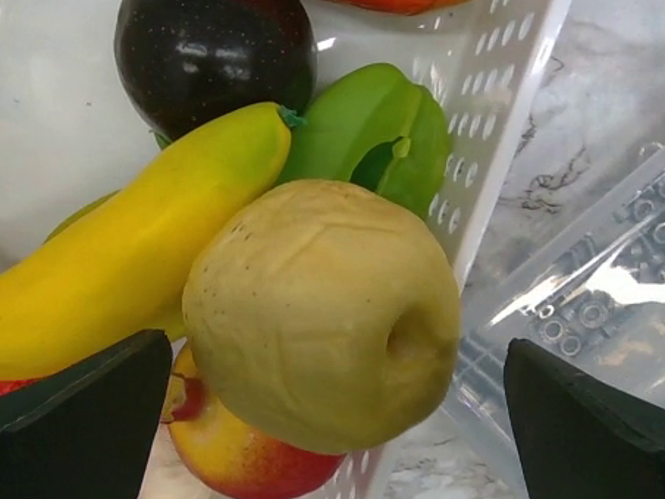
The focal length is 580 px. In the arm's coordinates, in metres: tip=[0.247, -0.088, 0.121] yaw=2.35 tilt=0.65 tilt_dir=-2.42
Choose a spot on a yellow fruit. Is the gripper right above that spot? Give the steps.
Yellow fruit: pixel (96, 282)
Going straight down, the gripper lands at: (331, 353)
Gap right in the image ≈ -0.064 m
Gap up in the image ≈ 0.017 m
Image right, in the arm's axes = (cos(yaw), sin(yaw)) = (cos(2.35), sin(2.35)) = (-0.703, 0.711)
Image up, in the arm's axes = (-sin(yaw), cos(yaw)) = (-0.711, -0.703)
Move = gap right × image right + gap up × image up = -0.064 × (-0.703, 0.711) + 0.017 × (-0.711, -0.703) = (0.033, -0.057) m
Goal = tip + move = (0.247, -0.088) + (0.033, -0.057) = (0.280, -0.145) m
Length of the move = √(0.033² + (-0.057)²) = 0.066 m
Lined up (within 0.02 m)? 0.066 ≥ 0.02, so no
